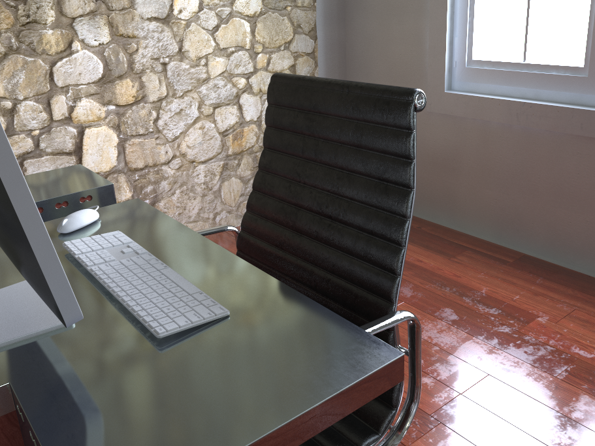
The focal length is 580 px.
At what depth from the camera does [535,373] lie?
6.17 feet

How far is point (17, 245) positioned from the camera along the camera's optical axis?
0.71m

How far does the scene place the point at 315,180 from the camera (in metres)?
1.20

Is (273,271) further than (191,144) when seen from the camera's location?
No

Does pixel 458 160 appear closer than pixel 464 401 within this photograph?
No

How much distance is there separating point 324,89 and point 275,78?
0.55 feet

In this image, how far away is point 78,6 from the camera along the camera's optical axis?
2.35m

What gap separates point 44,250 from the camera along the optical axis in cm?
69

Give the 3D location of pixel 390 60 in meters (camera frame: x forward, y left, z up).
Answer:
(3.08, -0.51, 0.88)

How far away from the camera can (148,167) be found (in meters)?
2.75

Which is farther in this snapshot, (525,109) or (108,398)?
(525,109)

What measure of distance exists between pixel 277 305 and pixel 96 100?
1.93 meters

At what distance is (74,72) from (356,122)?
1746mm

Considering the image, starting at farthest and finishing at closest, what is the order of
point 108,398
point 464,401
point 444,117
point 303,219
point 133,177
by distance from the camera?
point 444,117
point 133,177
point 464,401
point 303,219
point 108,398

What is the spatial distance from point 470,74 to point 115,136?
5.62 feet

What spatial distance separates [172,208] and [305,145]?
1.78 m

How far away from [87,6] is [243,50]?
798mm

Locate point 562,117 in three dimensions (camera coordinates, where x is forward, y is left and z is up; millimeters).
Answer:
(2411, -1115, 443)

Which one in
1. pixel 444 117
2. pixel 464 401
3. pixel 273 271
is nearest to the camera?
pixel 273 271

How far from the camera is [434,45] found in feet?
9.24

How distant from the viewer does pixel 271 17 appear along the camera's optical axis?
293 cm

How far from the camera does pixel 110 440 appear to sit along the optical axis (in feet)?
2.15

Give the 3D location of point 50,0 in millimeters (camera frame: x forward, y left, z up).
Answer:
(2283, 995, 894)
